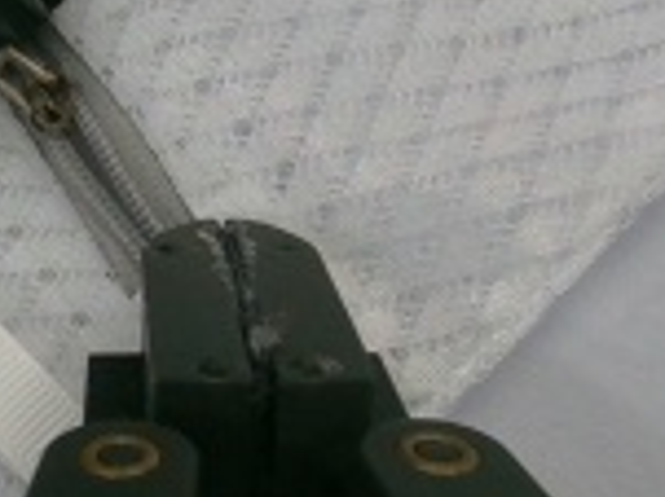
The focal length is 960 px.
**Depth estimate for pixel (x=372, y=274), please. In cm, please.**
~11.3 centimetres

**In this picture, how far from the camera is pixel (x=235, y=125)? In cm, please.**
~11.9 centimetres

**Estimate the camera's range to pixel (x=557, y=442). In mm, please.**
~108 millimetres

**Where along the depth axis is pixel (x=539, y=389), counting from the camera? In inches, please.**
~4.3 inches

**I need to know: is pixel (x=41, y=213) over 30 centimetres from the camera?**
No

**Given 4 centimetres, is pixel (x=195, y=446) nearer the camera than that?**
No

